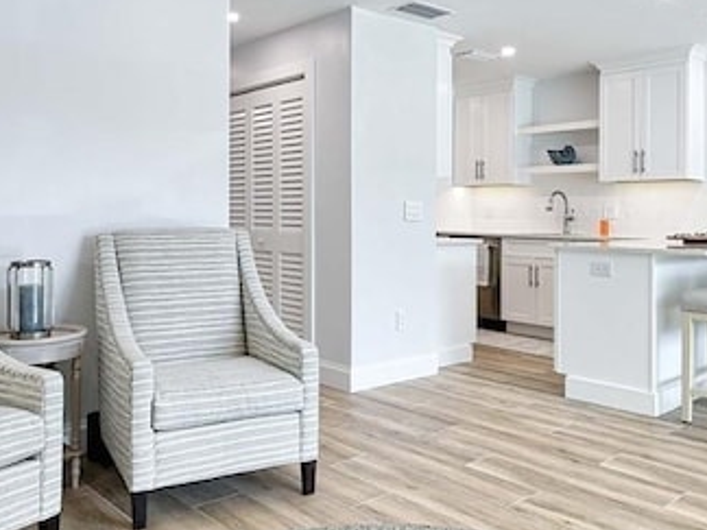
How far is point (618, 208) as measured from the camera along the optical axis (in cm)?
650

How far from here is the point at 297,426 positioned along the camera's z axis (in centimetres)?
286

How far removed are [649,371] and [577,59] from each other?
10.2ft

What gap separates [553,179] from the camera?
7.05 meters

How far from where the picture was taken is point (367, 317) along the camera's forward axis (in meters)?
4.59

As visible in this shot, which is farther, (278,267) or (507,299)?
(507,299)

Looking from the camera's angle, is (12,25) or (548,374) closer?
(12,25)

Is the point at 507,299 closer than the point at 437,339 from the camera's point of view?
No

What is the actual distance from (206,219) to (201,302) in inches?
28.0

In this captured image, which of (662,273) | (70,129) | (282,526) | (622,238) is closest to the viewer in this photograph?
(282,526)

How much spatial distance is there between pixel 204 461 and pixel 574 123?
5.01 metres

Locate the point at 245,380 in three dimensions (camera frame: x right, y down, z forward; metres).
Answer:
(-0.41, 0.43, 2.78)

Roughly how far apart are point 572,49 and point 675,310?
2446mm

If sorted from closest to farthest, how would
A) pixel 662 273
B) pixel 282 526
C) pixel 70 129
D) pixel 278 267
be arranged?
pixel 282 526
pixel 70 129
pixel 662 273
pixel 278 267

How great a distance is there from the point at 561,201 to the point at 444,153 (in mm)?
2181

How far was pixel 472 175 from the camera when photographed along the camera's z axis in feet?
23.9

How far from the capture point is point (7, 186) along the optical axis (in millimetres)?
3105

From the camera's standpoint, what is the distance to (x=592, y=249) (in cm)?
418

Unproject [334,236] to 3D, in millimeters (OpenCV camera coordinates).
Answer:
(-117, -185, 4572)

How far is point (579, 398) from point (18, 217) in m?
3.18

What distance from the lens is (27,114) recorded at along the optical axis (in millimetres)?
3142

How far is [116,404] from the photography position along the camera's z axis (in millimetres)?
2750

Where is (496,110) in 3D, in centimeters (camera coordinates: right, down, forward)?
(139, -152, 703)
